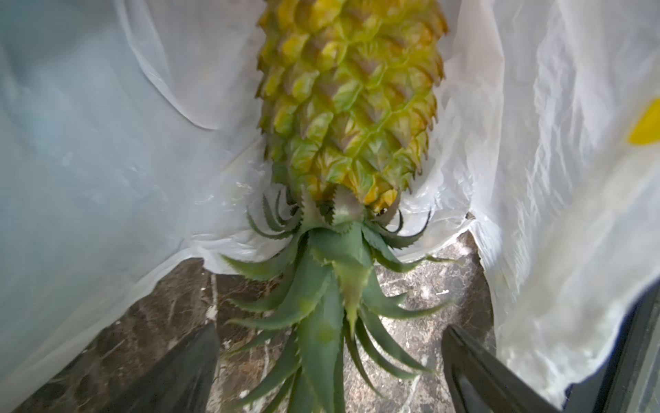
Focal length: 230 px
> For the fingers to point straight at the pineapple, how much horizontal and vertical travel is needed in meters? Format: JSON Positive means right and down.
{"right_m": 0.010, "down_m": -0.094}
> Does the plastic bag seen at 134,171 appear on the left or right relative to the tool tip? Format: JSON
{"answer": "left"}
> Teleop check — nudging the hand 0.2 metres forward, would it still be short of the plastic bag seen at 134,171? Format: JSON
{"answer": false}
